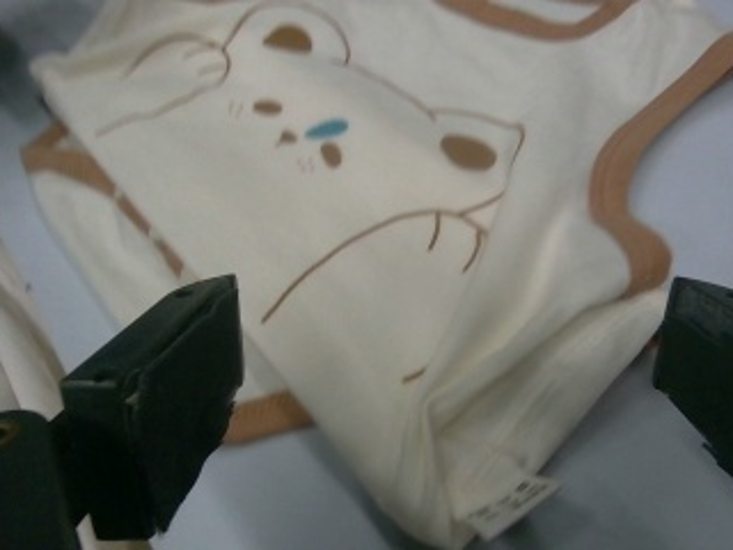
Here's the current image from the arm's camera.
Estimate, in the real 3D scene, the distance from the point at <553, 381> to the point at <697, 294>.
5.7 cm
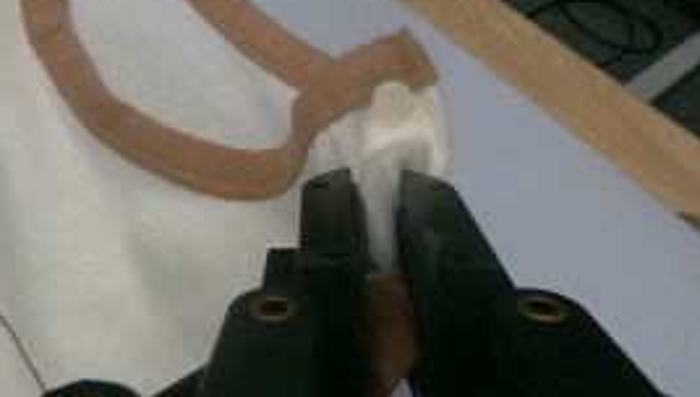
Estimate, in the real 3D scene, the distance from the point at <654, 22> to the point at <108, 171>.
176.0 cm
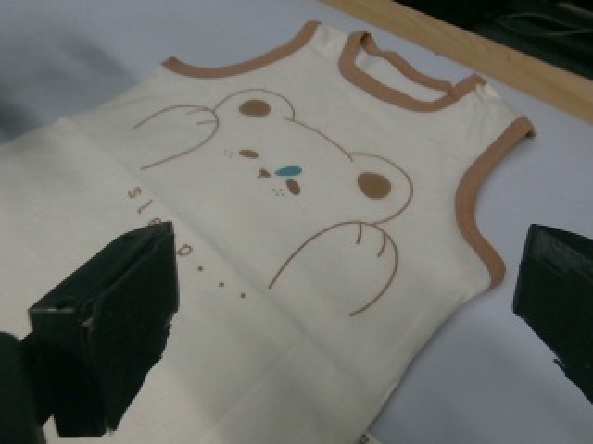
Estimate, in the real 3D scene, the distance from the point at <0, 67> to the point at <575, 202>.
44.1 cm
